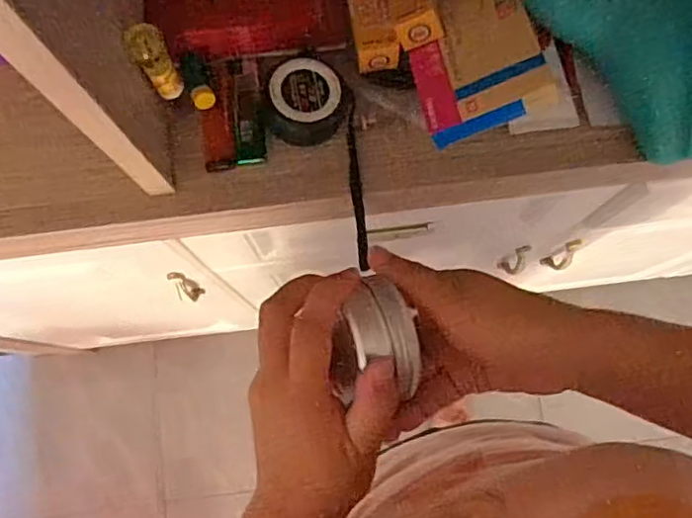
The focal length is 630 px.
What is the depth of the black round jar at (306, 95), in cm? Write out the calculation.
Opposite edges: (306, 54), (306, 146)
True size ~ 6.7 cm
Size in pixels = 146 - 54 = 92 px
Depth = focal length * true size / size in pixels = 630 * 6.7 / 92 = 45.9 cm
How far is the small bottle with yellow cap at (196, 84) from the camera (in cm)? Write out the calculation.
Opposite edges: (189, 52), (206, 110)
True size ~ 4.5 cm
Size in pixels = sqrt((206 - 189)**2 + (110 - 52)**2) = 60 px
Depth = focal length * true size / size in pixels = 630 * 4.5 / 60 = 47.2 cm
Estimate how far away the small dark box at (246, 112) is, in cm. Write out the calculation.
Opposite edges: (246, 59), (252, 164)
True size ~ 7.9 cm
Size in pixels = sqrt((252 - 246)**2 + (164 - 59)**2) = 105 px
Depth = focal length * true size / size in pixels = 630 * 7.9 / 105 = 47.4 cm
